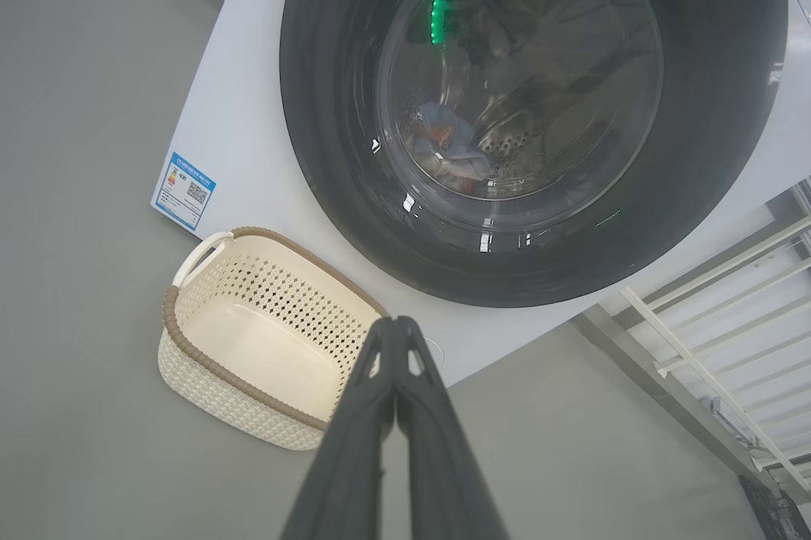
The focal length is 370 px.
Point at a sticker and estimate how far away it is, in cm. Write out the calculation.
Position in the image: (185, 190)
Endpoints: (163, 181), (207, 202)
Span in the image = √((207 − 163)² + (202 − 181)²) = 49 px
Actual span ≈ 6.9 cm
Depth = focal length × actual span ÷ span in the image = 370 × 6.9 ÷ 49 = 52.1 cm
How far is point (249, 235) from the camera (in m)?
0.484
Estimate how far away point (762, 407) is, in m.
1.379
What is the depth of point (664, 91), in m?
0.347
